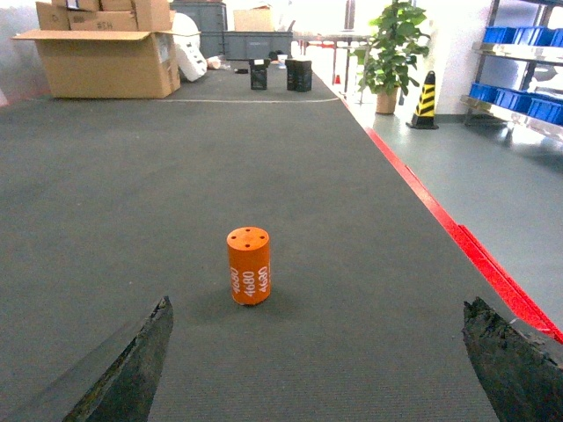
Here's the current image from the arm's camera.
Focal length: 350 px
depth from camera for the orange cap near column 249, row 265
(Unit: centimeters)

36.6 cm

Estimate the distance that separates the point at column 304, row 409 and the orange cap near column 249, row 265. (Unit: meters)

0.143 m

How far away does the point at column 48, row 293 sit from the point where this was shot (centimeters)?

41.1 cm

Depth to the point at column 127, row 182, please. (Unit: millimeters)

701 mm

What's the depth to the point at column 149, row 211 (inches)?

23.4 in

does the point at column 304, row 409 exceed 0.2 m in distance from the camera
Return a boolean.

true

